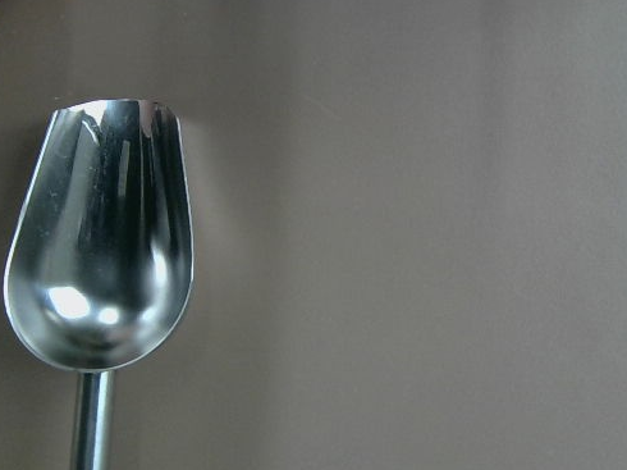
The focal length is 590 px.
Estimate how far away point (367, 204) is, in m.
0.34
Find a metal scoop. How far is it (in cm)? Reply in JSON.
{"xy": [97, 233], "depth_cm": 32.0}
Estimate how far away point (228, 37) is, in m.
0.34
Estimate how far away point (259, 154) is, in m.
0.34
